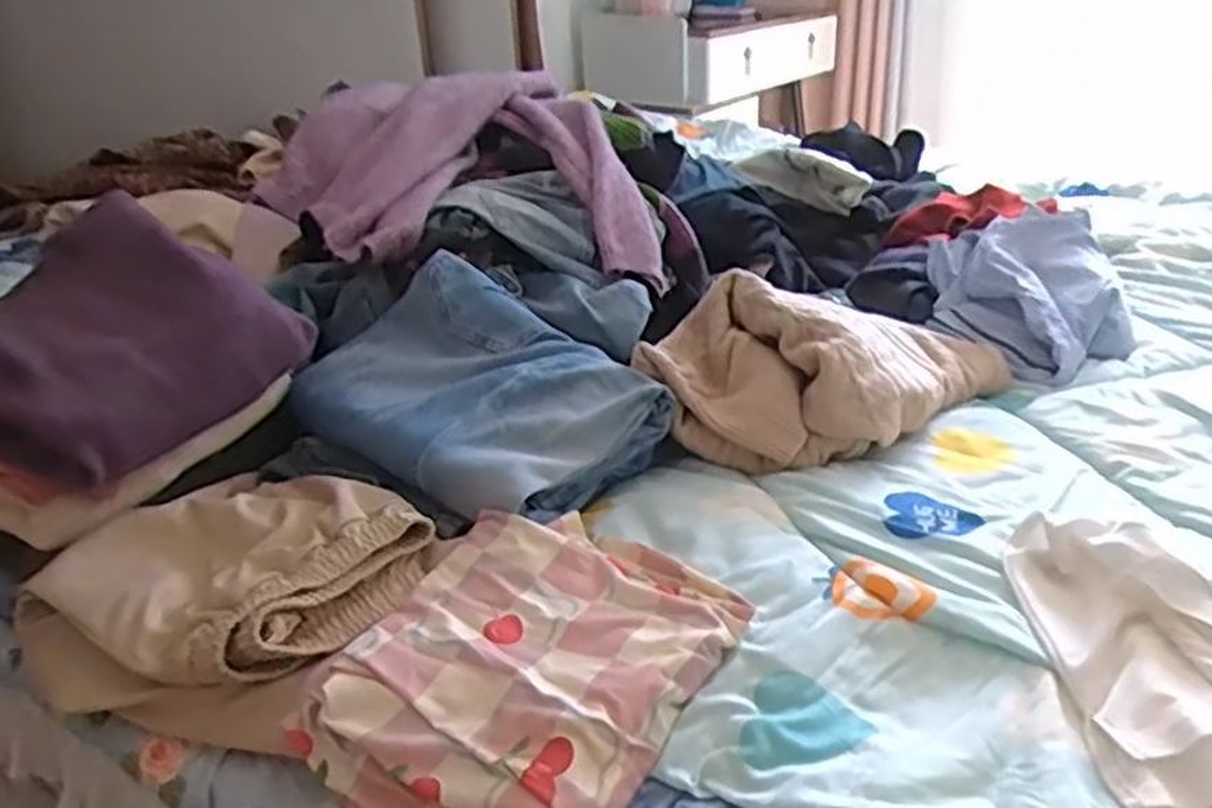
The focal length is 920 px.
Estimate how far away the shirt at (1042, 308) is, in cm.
113.3
